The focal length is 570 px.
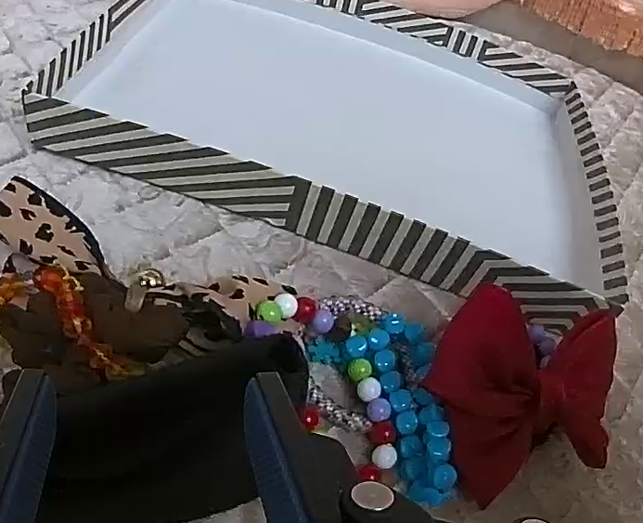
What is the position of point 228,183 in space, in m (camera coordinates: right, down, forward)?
(-0.043, -0.037, 0.265)

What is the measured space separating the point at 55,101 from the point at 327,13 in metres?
0.24

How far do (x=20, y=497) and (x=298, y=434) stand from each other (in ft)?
0.16

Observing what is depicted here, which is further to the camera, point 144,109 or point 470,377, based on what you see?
point 144,109

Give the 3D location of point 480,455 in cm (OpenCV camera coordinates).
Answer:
(6.4, 7.1, 20.5)

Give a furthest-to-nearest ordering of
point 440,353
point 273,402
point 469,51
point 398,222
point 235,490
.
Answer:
point 469,51, point 398,222, point 440,353, point 235,490, point 273,402

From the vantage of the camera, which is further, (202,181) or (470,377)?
(202,181)

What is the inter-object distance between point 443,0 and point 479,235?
288mm

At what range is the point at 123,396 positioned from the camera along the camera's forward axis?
0.15 m

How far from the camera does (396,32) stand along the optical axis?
16.40 inches

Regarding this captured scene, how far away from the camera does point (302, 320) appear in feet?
0.73

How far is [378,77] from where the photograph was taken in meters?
0.40

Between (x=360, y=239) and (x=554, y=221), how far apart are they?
0.15m

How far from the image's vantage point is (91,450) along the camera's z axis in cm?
14.8

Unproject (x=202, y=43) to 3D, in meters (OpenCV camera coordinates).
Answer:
(-0.077, -0.152, 0.373)

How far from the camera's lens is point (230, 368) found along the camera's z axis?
17.2 cm

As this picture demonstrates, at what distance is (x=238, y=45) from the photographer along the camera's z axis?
38.0 centimetres

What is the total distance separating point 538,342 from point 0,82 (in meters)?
0.35

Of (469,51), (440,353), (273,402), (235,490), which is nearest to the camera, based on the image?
(273,402)

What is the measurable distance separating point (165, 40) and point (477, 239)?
0.798ft

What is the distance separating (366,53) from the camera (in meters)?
0.41

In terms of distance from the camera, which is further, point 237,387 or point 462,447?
point 462,447

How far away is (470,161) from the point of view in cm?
35.9
